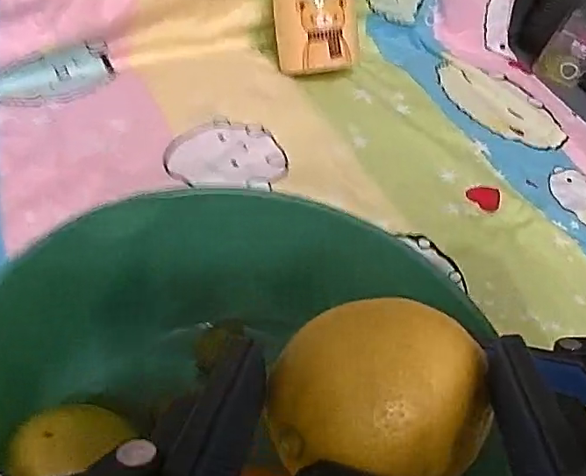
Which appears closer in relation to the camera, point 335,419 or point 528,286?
point 335,419

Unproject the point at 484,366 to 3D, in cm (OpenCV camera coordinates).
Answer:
(4.2, 2.9, 11.3)

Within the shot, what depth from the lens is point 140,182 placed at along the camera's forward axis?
0.318 meters

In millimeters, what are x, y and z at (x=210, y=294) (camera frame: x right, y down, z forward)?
(-38, 26, 245)

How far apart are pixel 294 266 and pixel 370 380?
135mm

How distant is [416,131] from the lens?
0.420 meters

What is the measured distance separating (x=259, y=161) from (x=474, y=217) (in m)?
0.154

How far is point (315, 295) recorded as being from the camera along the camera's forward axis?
0.802 ft

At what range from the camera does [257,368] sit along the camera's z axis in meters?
0.115

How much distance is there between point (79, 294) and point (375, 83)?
1.125 feet

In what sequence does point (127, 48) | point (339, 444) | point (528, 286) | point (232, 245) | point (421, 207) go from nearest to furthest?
point (339, 444)
point (232, 245)
point (528, 286)
point (421, 207)
point (127, 48)

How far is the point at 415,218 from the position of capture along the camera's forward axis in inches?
13.70

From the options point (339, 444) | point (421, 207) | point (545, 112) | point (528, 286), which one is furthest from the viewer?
point (545, 112)

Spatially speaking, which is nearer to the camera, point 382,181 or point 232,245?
point 232,245

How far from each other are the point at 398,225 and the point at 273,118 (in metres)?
0.126

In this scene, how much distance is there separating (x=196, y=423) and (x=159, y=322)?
0.156 m

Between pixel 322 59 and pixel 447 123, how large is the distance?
0.412ft

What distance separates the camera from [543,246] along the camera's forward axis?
357 mm

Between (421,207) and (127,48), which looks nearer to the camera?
(421,207)

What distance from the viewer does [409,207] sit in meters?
0.355

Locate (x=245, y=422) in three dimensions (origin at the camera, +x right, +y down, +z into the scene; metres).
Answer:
(-0.010, 0.037, 0.103)

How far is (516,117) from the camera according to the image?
0.506 m

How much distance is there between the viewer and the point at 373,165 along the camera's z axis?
378 millimetres
